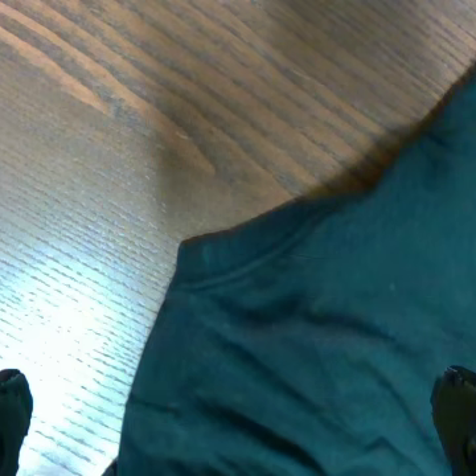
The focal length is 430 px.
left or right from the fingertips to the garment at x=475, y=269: right
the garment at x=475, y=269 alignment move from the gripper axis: right 14.5 cm and down 5.6 cm
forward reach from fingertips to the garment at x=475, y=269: 15.1 cm
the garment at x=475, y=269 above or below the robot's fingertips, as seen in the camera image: above
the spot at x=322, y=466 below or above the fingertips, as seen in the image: below
